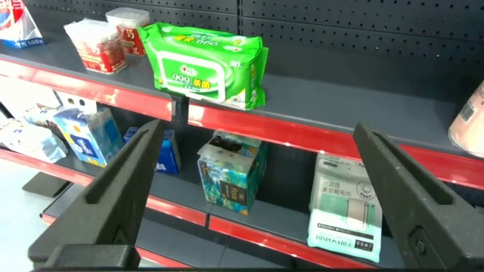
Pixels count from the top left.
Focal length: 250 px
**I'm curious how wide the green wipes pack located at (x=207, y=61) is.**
The width of the green wipes pack located at (x=207, y=61) is 11.1 centimetres.

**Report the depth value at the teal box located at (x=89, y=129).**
Along the camera's viewing axis, the teal box located at (x=89, y=129) is 72.4 centimetres out.

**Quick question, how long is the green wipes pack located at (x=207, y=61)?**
The estimated length of the green wipes pack located at (x=207, y=61) is 18.3 centimetres.

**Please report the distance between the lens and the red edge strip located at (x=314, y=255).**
The image puts the red edge strip located at (x=314, y=255) at a depth of 64.2 centimetres.

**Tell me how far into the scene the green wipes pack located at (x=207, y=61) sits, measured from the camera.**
The z-distance from the camera to the green wipes pack located at (x=207, y=61) is 36.1 centimetres.

